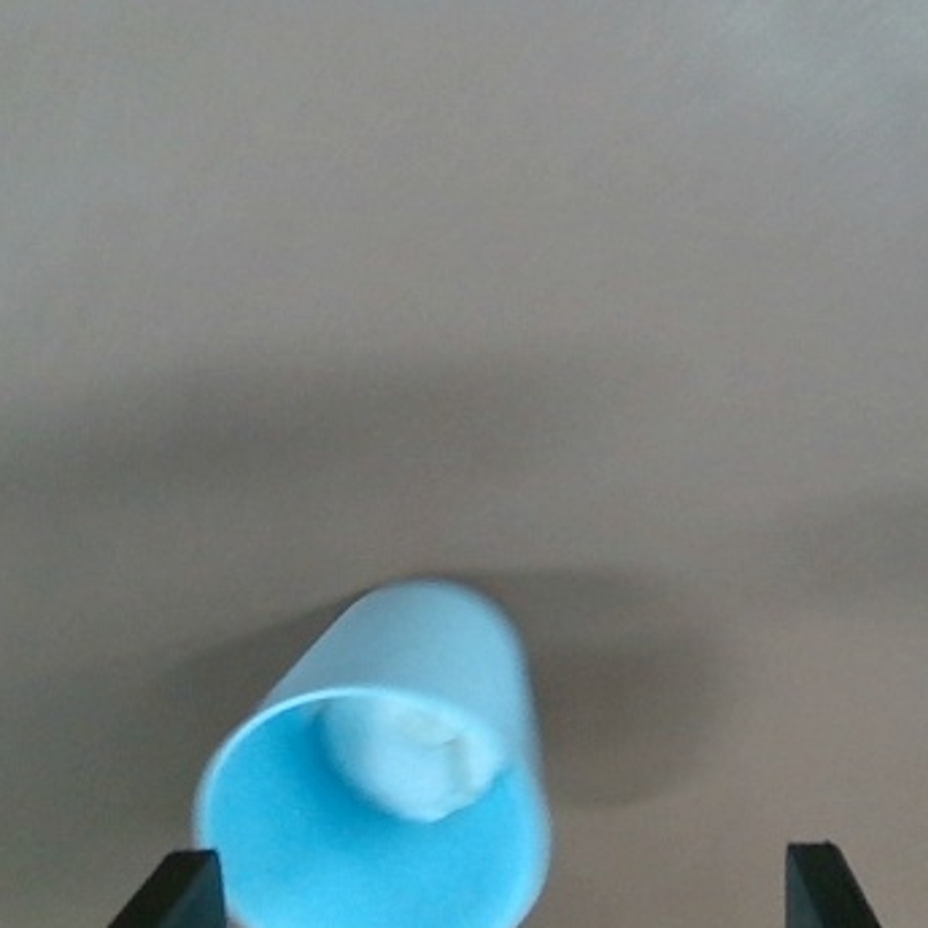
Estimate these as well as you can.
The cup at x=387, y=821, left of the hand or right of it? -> Looks like left.
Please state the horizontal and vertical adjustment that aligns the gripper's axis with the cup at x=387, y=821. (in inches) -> Move the gripper 1.6 inches left and 1.7 inches down.
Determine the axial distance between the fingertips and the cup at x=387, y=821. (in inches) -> I'd say 4.5 inches.
